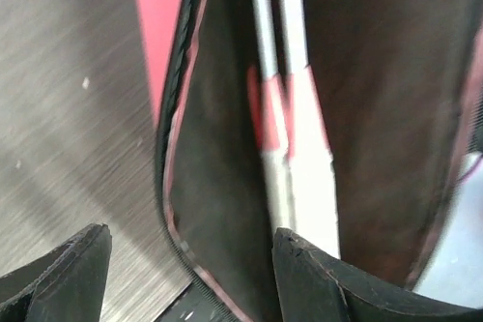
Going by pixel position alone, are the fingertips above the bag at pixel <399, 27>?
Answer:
no
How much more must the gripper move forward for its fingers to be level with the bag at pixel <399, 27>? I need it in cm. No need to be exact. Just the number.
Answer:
9
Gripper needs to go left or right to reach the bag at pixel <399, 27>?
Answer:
right
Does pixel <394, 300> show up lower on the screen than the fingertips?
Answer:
yes
